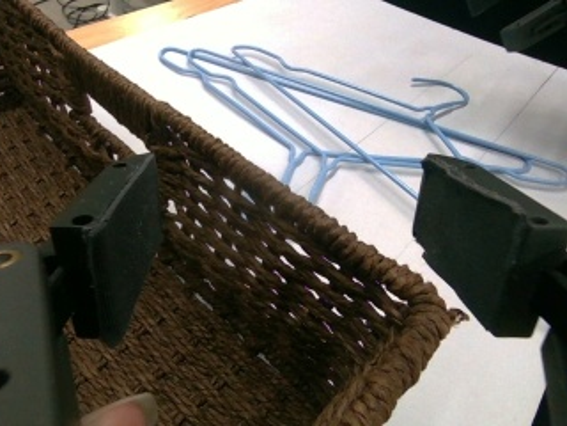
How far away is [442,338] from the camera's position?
112 mm

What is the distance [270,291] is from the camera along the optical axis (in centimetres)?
17.6

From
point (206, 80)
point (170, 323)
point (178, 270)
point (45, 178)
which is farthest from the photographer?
point (206, 80)

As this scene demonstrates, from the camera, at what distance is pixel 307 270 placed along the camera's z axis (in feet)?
0.50

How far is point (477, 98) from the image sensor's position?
0.44 m

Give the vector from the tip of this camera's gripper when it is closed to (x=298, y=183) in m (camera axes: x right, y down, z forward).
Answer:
(0.013, -0.019, 0.209)

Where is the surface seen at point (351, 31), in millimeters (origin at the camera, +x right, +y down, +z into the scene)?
(91, -246, 523)

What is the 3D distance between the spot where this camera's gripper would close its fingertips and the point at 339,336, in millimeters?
74

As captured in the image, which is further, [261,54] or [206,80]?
[261,54]

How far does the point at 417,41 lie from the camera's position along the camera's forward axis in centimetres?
52.3

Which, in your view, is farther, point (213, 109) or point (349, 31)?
point (349, 31)

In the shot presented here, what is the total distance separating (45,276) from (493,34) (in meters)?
0.69

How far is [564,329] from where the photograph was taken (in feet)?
0.24

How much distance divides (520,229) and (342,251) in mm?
60

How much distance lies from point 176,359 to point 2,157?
218mm

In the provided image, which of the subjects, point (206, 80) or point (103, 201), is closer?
point (103, 201)

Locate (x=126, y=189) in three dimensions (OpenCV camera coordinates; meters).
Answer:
(-0.036, -0.006, 0.087)

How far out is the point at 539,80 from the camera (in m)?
0.49

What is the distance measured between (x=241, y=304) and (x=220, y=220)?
0.05 metres

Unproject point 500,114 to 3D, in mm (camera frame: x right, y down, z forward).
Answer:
(234, -106, 426)

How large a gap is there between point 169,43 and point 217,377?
0.39 m

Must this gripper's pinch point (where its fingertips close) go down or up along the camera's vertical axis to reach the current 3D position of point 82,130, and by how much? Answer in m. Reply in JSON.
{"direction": "up", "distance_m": 0.050}

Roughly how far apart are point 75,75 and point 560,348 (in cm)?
24.8

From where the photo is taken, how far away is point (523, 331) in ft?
0.28

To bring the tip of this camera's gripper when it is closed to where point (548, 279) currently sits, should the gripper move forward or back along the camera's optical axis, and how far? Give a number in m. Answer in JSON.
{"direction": "back", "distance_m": 0.028}

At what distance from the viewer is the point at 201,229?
0.640 feet

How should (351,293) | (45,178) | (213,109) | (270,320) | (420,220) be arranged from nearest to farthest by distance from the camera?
(420,220)
(351,293)
(270,320)
(45,178)
(213,109)
